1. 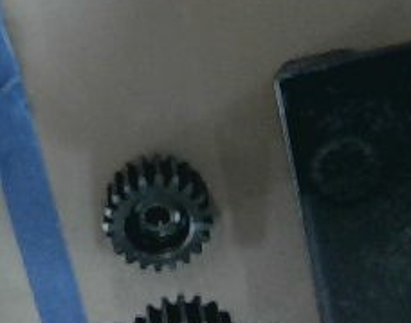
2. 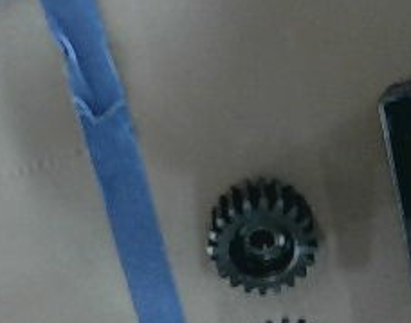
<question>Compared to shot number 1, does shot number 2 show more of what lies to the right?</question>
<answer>No</answer>
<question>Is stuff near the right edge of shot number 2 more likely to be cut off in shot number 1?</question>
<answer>No</answer>
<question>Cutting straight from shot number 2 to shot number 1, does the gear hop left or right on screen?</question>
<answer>Left</answer>
